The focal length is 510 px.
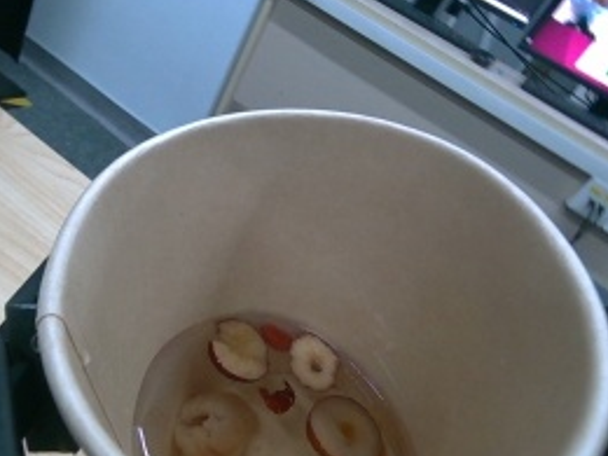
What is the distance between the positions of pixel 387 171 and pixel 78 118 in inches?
68.23

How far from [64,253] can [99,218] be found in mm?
10

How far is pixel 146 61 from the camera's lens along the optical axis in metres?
1.57

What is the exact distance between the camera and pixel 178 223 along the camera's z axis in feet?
0.32

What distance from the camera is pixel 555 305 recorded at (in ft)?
0.26

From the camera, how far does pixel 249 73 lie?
147.5 centimetres

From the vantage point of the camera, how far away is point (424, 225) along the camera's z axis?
0.10 m

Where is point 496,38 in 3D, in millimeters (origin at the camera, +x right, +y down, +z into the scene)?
(603, -600, 1658)

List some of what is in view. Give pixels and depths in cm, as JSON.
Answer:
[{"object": "paper cup", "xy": [408, 237], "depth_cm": 10.8}]

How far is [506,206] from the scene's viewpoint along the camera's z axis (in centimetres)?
8.9

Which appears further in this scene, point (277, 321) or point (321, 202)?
point (277, 321)

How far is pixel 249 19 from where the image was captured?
1.41 m

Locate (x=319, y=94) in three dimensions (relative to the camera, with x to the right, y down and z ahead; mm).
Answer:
(39, -372, 1418)

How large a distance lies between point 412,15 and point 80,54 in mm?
1091

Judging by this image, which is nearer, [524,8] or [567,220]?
[567,220]

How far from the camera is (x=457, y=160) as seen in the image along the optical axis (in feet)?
0.31

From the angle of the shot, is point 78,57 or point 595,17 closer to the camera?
point 595,17

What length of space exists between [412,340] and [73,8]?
1831mm
